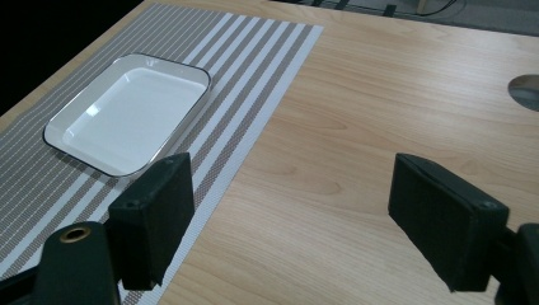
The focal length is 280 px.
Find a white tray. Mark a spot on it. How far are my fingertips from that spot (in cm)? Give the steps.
Where the fingertips would meet: pixel (290, 168), depth ≈ 11.2 cm
White tray: pixel (127, 111), depth ≈ 31.8 cm
Forward = object depth − fingertip depth = 31.8 − 11.2 = 20.6 cm
Right of the fingertips ≈ -17.2 cm
Down from the fingertips ≈ -5.4 cm
Distance = √(forward² + right² + down²) = √(20.6² + (-17.2)² + (-5.4)²) = 27.4 cm
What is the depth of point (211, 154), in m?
0.267
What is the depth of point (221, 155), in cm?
26.5
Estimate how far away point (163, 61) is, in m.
0.336
